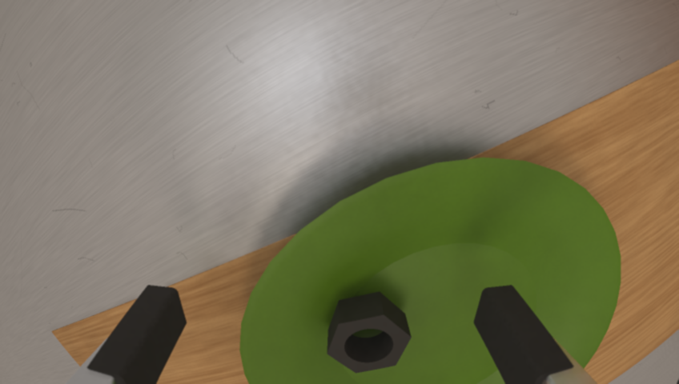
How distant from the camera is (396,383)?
132mm

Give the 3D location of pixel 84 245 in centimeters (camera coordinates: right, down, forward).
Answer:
(-11.5, 2.4, 11.8)

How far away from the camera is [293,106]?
10.1 centimetres

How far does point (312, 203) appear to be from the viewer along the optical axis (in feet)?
0.364

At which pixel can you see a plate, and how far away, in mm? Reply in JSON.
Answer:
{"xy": [437, 272], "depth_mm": 114}

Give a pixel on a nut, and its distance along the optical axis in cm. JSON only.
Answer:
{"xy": [370, 347], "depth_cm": 11.4}

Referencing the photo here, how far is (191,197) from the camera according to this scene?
0.110 meters

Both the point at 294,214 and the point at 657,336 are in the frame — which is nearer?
the point at 294,214

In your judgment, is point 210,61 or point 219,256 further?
point 219,256

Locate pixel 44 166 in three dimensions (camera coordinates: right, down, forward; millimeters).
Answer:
(-131, -12, 106)

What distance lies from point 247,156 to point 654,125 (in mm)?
172

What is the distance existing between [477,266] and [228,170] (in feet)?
0.311

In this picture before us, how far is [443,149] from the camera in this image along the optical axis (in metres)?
0.105

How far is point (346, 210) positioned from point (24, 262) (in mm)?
184

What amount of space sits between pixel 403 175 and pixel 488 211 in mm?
35

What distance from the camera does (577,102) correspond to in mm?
99

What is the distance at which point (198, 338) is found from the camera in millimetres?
130

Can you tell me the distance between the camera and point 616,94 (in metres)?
0.096

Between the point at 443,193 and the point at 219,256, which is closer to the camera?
the point at 443,193
